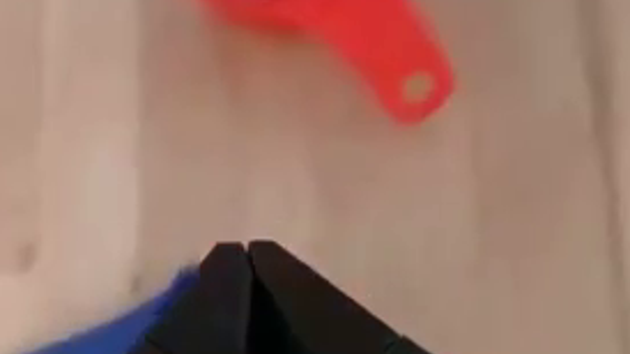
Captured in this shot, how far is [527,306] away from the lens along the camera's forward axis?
0.30 meters

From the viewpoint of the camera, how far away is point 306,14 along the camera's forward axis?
0.28m

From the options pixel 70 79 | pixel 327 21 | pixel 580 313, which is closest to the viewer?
pixel 327 21

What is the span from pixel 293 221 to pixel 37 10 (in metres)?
0.16

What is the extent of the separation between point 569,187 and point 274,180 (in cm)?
11.5

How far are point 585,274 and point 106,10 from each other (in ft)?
0.75

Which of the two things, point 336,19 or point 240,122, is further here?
point 240,122

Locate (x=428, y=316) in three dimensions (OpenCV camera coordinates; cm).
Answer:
(4.3, 5.4, 30.5)

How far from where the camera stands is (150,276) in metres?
0.31

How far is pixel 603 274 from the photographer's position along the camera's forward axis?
0.31m

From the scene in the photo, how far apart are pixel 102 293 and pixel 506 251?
166 mm

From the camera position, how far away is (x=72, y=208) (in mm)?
319

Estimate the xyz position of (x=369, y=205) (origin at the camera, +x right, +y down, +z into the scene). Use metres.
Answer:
(0.020, 0.011, 0.313)

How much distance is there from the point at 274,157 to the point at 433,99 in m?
0.07

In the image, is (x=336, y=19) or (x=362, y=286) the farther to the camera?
(x=362, y=286)

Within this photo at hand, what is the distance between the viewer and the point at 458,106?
1.046 ft

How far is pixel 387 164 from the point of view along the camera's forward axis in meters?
0.32

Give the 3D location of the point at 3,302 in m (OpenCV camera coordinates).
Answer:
(-0.137, 0.056, 0.312)

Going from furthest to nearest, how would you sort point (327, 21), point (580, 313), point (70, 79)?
point (70, 79)
point (580, 313)
point (327, 21)

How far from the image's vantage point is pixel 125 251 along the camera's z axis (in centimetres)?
31.4

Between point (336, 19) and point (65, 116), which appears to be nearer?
point (336, 19)

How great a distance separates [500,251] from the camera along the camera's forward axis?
308 millimetres

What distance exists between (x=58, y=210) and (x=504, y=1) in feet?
0.69
